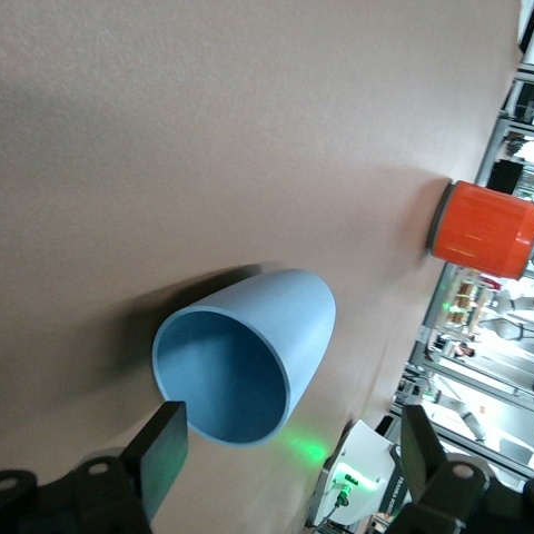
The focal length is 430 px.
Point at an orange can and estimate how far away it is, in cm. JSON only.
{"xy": [485, 230], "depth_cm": 86.8}
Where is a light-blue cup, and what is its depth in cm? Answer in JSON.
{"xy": [240, 353], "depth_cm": 27.2}
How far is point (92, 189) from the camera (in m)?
0.159
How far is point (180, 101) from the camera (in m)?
0.182
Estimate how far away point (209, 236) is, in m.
0.234
